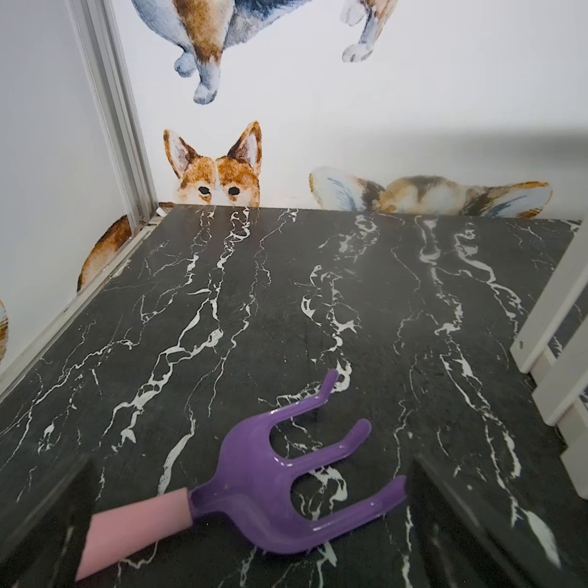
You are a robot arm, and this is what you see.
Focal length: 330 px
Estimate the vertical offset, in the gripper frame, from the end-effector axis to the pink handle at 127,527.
Down by 0.084 metres.
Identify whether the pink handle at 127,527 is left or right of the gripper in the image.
Left.
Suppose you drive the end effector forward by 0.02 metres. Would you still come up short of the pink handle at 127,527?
Yes.
